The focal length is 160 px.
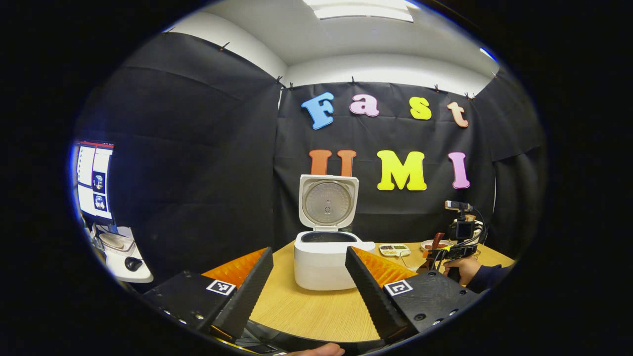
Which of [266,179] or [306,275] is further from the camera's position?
[266,179]

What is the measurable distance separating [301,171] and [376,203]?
54.6 cm

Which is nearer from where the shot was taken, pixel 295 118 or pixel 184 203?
pixel 184 203

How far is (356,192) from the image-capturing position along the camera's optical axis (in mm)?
581

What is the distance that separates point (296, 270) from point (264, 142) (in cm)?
90.9

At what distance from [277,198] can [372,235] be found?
0.695 metres

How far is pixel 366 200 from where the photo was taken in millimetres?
951

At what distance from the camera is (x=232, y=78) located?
27.46 inches

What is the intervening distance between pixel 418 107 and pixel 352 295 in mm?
1347

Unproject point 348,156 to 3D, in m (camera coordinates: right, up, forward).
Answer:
(0.218, 0.174, 1.018)

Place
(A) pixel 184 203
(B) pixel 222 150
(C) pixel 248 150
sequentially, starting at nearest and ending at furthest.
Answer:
(A) pixel 184 203 → (B) pixel 222 150 → (C) pixel 248 150

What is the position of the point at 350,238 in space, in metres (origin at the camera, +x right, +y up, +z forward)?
(0.127, -0.242, 0.531)

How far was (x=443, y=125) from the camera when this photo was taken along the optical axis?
803mm

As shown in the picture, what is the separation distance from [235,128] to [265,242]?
85.7 centimetres

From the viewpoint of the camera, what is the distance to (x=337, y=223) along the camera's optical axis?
0.602 m

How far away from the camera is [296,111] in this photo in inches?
44.94

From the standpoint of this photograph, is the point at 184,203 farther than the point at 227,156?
No

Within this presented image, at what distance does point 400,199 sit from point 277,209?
2.718 ft

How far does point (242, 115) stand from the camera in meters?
0.834

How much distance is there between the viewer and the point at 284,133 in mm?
1114

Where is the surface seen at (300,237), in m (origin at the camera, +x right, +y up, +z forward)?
(-0.051, -0.220, 0.500)

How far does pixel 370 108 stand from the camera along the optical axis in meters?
1.012

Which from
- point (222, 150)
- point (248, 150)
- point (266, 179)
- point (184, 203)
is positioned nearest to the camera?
point (184, 203)
